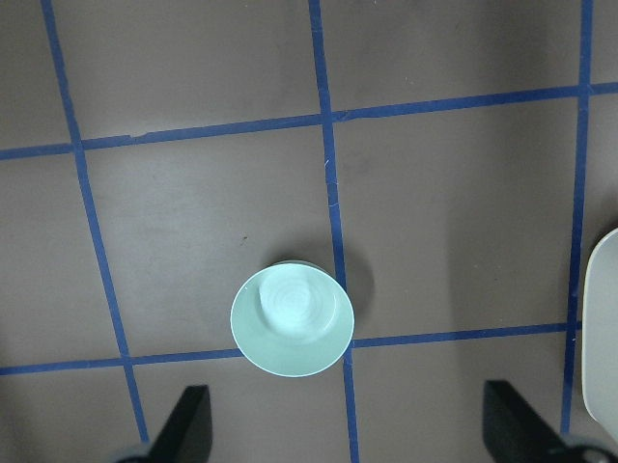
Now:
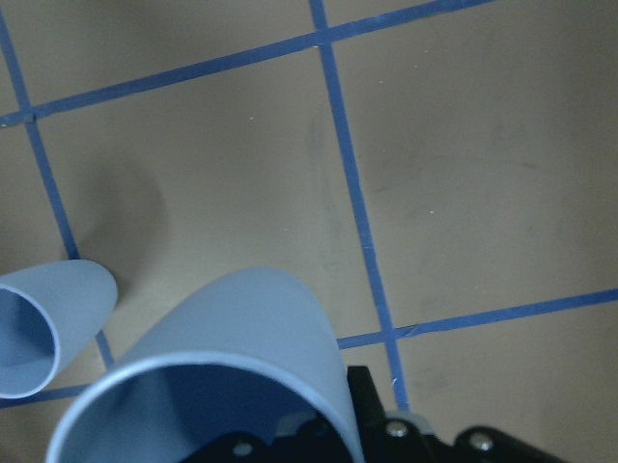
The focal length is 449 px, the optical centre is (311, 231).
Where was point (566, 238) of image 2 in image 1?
[485, 39]
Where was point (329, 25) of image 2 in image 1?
out of view
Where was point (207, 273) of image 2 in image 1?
[171, 42]
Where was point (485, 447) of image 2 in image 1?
on the gripper
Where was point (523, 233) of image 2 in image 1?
[451, 30]
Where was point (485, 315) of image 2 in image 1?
[411, 105]
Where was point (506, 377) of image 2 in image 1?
[423, 165]
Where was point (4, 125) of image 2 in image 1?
out of view
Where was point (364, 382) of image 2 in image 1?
on the gripper
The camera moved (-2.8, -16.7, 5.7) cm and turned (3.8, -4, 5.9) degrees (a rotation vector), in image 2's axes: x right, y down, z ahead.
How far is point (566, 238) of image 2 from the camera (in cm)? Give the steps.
Same point in image 1: (485, 39)
Lens distortion: small
Without the rotation = (485, 39) rotated by (-3.8, 4, -5.9) degrees = (497, 50)
Disparity in y = 50 - 238 = -188 px
Pixels from centre = 50 - 231 = -181 px
Depth = (focal length * move down - pixels from centre * move ahead) / disparity = (449 * (-16.7) - (-181) * 5.7) / (-188) = (-7498.3 - (-1031.7)) / (-188) = -6466.6 / (-188) = 34.4 cm
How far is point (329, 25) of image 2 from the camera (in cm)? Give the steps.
Same point in image 1: out of view, so can't triangulate
Depth by eye: about 32.4 cm
